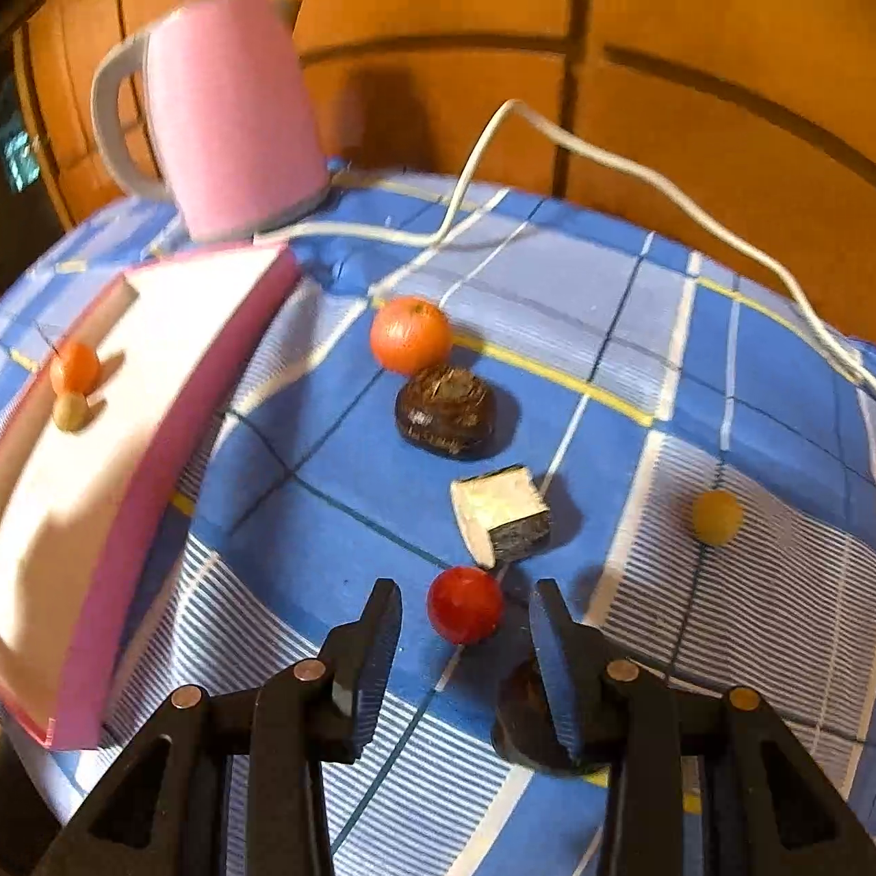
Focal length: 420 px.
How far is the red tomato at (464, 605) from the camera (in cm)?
13.8
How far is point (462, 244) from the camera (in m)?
0.26
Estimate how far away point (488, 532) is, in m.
0.13
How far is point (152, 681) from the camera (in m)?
0.12
